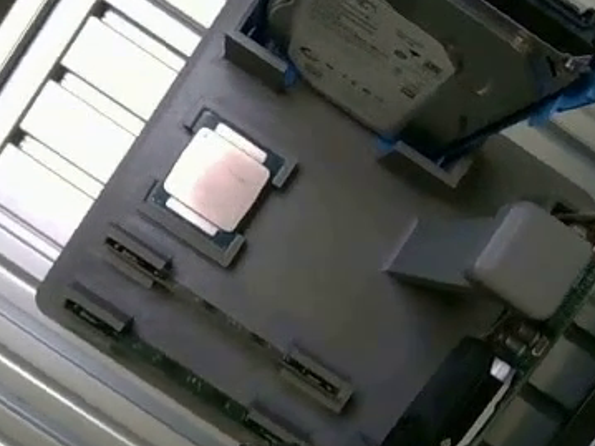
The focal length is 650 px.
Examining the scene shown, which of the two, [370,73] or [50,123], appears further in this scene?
[50,123]

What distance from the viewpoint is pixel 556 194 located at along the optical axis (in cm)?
35.3

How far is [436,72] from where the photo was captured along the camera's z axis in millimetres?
243

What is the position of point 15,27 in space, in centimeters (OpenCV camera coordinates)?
(-14.7, -10.3, 33.3)

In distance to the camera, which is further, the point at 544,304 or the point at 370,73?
the point at 370,73

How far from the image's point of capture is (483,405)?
26.8cm

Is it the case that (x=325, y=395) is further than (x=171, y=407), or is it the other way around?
(x=171, y=407)

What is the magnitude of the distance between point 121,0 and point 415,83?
17.1 cm

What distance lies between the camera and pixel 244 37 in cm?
30.1

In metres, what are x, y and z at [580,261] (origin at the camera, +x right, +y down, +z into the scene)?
(0.085, 0.012, 0.207)

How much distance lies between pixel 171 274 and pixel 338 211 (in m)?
0.09

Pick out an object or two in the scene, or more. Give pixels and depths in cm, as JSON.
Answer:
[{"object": "worktop", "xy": [70, 68], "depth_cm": 33.7}, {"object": "grey fixture", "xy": [353, 287], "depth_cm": 34.0}]

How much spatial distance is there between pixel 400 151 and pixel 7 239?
0.671 feet

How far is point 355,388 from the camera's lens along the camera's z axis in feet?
1.11

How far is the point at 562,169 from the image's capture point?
361 mm

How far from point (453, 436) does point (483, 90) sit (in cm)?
13.6

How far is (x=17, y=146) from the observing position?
0.34m

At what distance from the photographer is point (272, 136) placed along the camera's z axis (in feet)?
1.11
